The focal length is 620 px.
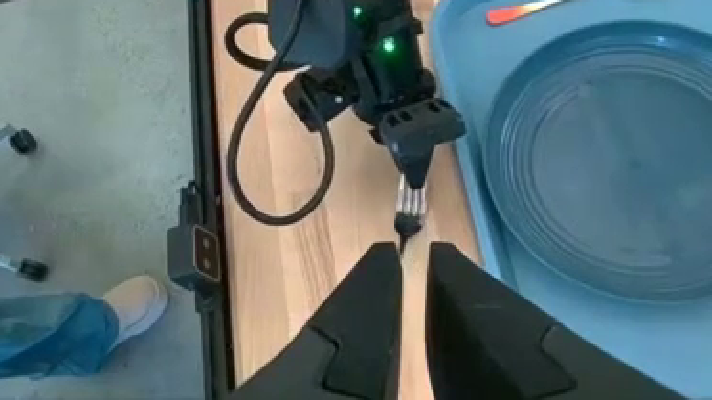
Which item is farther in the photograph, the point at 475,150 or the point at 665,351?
the point at 475,150

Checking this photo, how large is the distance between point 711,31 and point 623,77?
0.094 meters

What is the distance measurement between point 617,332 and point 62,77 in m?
1.775

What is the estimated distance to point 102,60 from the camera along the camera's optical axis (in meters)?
1.814

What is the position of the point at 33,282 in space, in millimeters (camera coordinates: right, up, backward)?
(-801, -203, -1563)

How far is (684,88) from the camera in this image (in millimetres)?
523

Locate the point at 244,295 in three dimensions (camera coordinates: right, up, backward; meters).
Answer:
(-0.097, -0.082, -0.548)

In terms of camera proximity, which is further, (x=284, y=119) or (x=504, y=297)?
(x=284, y=119)

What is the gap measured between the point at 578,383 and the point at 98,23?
2.060m

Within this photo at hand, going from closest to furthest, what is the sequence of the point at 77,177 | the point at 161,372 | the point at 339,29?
the point at 339,29
the point at 161,372
the point at 77,177

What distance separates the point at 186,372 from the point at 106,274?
0.332 m

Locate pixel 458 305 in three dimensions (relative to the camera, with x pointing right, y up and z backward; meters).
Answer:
(0.014, -0.014, -0.086)

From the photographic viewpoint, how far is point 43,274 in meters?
1.565

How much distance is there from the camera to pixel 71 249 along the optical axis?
158.0cm

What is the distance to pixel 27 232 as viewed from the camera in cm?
162.8

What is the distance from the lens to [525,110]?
0.542 meters

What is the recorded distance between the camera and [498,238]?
506 mm

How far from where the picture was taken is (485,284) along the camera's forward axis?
0.089 meters

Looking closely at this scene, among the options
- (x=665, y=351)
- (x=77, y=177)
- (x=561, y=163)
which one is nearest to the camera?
(x=665, y=351)

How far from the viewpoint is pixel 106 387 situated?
1.425 meters

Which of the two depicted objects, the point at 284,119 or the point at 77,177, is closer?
the point at 284,119

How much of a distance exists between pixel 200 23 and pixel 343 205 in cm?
27.7

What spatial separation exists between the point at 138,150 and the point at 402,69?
133.8 centimetres
